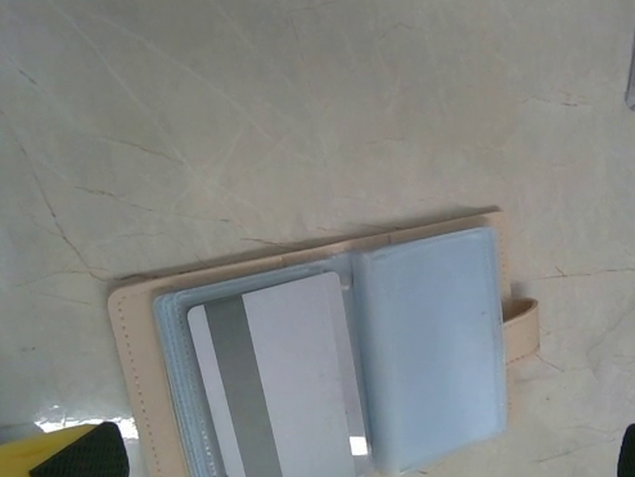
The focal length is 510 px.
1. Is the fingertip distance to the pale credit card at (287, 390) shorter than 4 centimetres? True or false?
false
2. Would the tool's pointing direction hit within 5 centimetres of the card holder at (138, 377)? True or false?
false
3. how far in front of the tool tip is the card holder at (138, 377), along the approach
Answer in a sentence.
The card holder at (138, 377) is 6.8 centimetres ahead.
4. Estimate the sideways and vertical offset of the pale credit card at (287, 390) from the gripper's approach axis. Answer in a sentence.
It's 3.0 centimetres left and 5.0 centimetres down in the gripper's frame.
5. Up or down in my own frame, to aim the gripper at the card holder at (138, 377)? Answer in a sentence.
In gripper coordinates, the vertical direction toward the card holder at (138, 377) is down.
